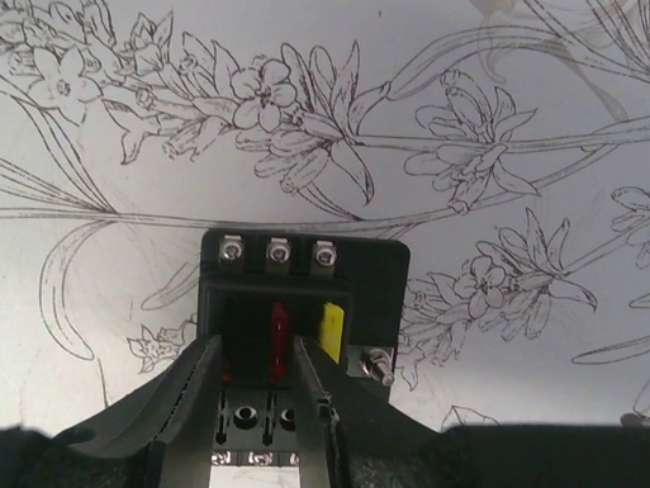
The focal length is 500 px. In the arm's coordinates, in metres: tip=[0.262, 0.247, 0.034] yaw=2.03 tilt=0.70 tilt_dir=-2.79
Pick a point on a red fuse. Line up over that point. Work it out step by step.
Red fuse: pixel (280, 335)
Where the gripper would land: (244, 343)
Offset right in the image: about 0.011 m
Offset up in the image: about 0.002 m
Image right, in the arm's axes = (cos(yaw), sin(yaw)) = (cos(2.03), sin(2.03)) = (-0.443, 0.896)
Image up, in the arm's axes = (-sin(yaw), cos(yaw)) = (-0.896, -0.443)
Move = offset right * image right + offset up * image up = 0.011 * (-0.443, 0.896) + 0.002 * (-0.896, -0.443) = (-0.007, 0.009) m
Goal = tip + move = (0.262, 0.247) + (-0.007, 0.009) = (0.255, 0.256) m
Length of the move = sqrt((-0.007)^2 + 0.009^2) = 0.011 m
Lined up before moving (within 0.02 m)? 0.011 < 0.02, so yes
